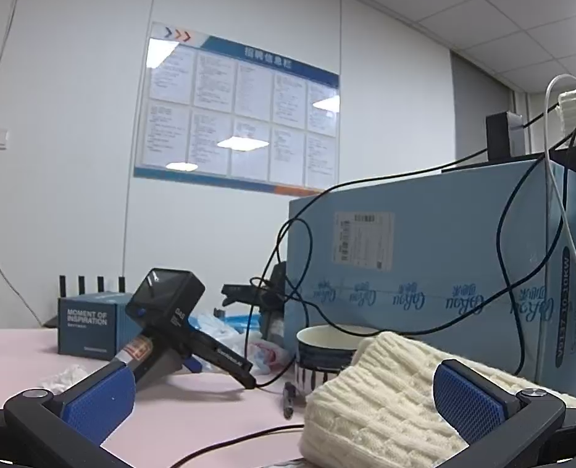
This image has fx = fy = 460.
Question: How far does the camera sit from the point at (x=116, y=346)?
Answer: 663 mm.

Question: Which sits in front relative to the camera, the point at (x=367, y=420) or the point at (x=564, y=263)?
Answer: The point at (x=367, y=420).

Question: What distance is the point at (x=181, y=197) from the camera at?
Answer: 2162 mm.

Question: Please tell me the depth of the point at (x=16, y=449) as seen from the camera.
Answer: 78 mm.

Question: need distance the point at (x=367, y=420) to the point at (x=510, y=229)
Answer: 239 mm.

Question: Find the depth of the point at (x=510, y=229).
Answer: 405 mm.

Question: Determine the distance from the point at (x=16, y=449) to the point at (x=181, y=197).
Answer: 2143 mm.

